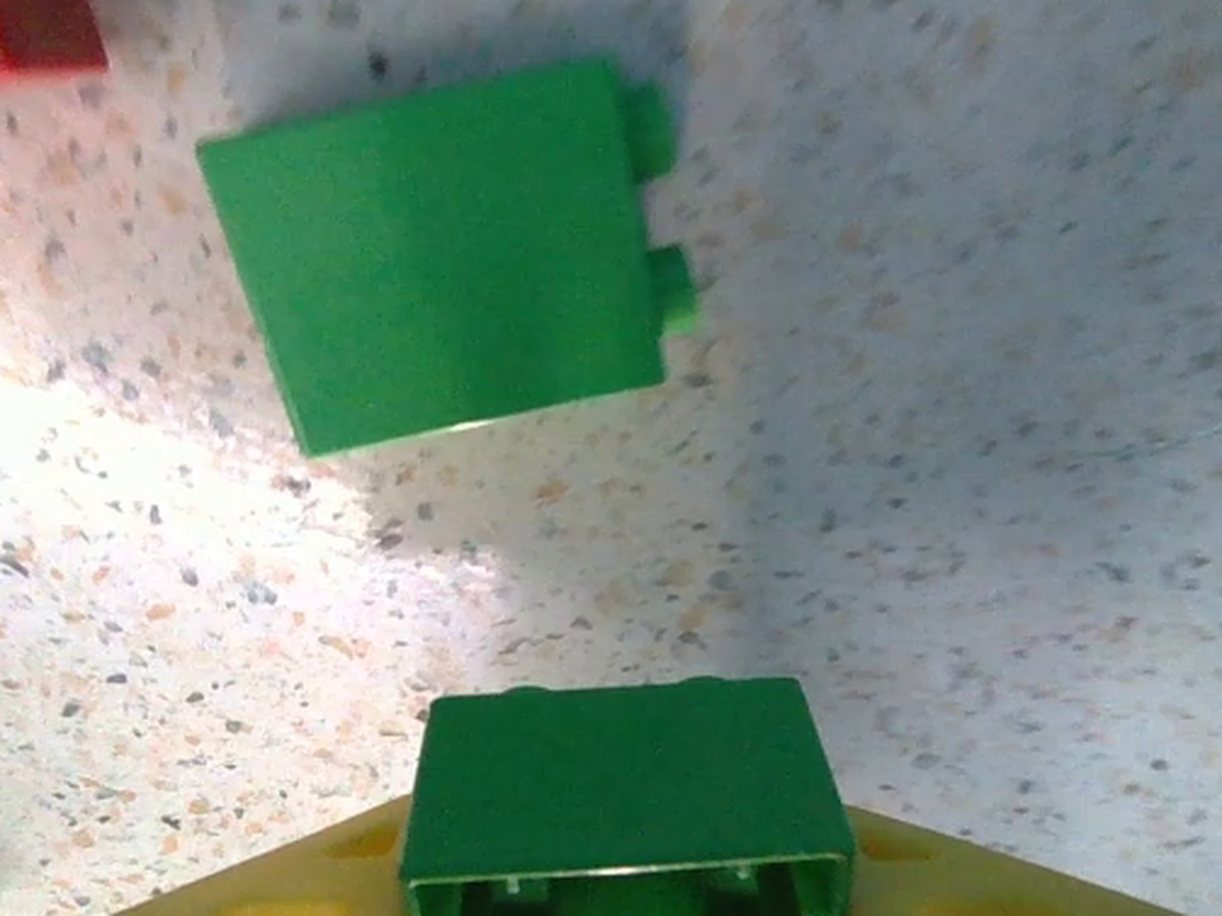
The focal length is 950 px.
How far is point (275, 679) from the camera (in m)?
0.125
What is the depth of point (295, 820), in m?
0.135
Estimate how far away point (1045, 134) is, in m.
0.104
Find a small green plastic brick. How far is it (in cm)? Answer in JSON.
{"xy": [628, 861], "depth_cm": 6.6}
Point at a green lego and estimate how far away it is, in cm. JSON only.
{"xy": [450, 268], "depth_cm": 9.0}
